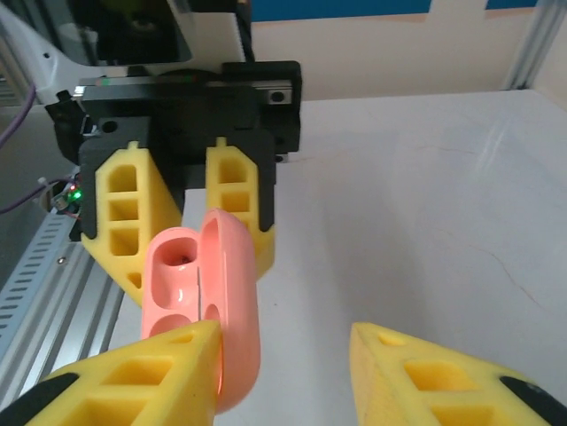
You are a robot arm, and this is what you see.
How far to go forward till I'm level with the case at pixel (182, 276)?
1.1 inches
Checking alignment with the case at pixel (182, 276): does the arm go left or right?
left
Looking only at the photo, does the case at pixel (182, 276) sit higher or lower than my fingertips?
higher
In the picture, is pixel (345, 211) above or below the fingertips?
above
